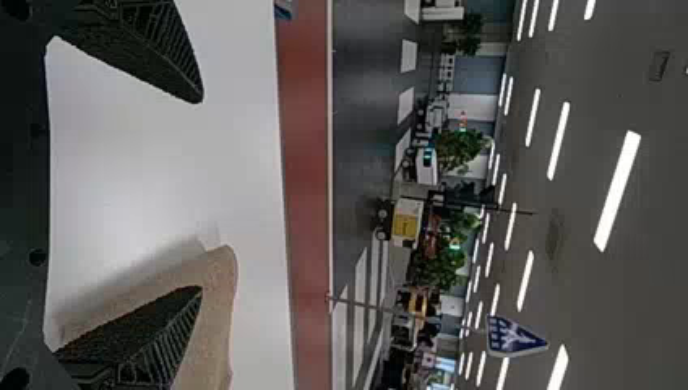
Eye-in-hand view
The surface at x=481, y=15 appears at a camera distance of 1246 centimetres.
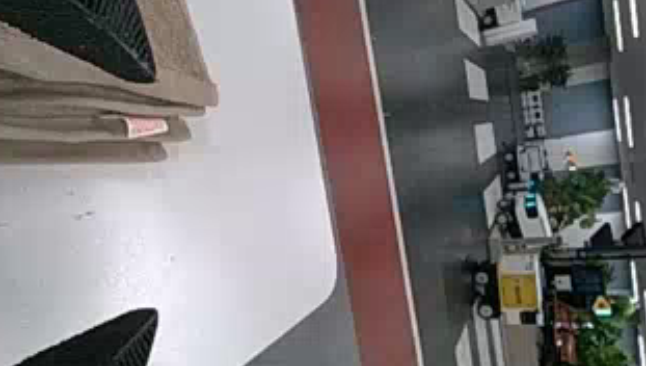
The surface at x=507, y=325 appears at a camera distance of 636 centimetres.
